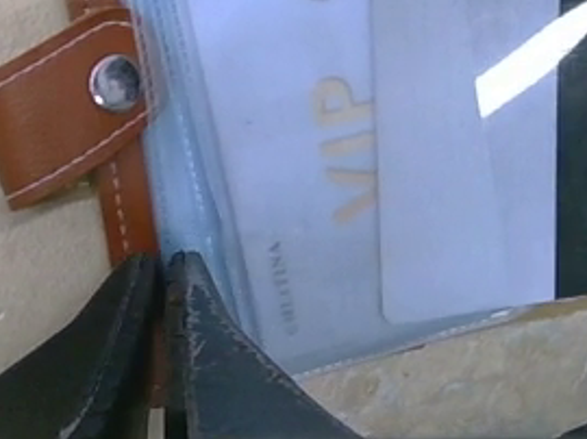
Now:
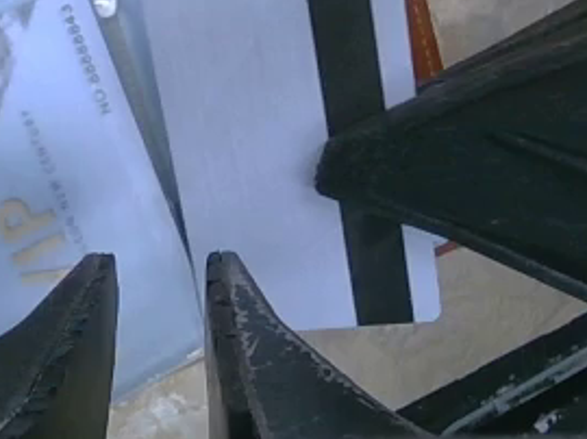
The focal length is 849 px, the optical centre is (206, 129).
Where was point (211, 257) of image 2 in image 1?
on the gripper
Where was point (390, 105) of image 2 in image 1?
moved
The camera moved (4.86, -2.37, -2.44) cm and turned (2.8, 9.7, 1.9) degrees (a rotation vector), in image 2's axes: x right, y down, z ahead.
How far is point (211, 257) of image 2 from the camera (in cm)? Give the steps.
Same point in image 1: it moves with the camera, so can't triangulate
Estimated depth ~ 14.0 cm
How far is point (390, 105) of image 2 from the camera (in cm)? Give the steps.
Same point in image 1: it moved, so can't triangulate
Estimated depth ~ 17.1 cm
